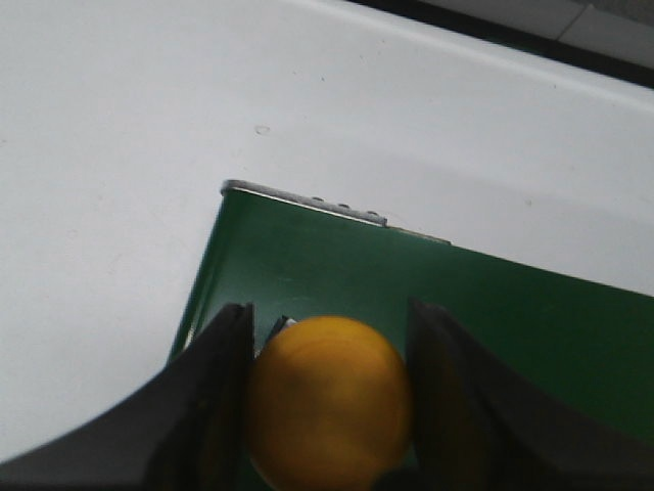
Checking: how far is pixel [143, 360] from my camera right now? 27 centimeters
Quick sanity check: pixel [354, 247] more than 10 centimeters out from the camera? yes
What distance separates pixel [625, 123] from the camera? 36 centimeters
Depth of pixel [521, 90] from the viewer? 36 centimeters
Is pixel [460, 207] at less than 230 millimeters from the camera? no
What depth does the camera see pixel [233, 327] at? 11 centimeters
